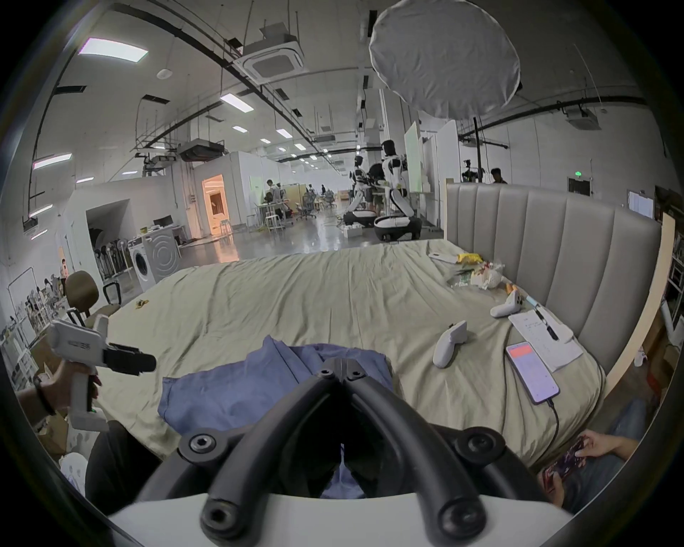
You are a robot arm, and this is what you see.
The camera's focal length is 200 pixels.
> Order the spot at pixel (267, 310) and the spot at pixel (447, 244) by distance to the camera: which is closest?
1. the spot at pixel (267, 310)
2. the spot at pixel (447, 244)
1
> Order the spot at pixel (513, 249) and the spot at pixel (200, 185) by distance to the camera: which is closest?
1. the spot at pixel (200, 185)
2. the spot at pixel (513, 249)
2
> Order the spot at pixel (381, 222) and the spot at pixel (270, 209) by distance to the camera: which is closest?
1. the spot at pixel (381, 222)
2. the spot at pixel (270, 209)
1
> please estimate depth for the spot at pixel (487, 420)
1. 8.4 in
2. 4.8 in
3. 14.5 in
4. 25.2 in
1
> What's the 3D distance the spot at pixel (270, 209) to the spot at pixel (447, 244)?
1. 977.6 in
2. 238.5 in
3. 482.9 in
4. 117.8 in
2
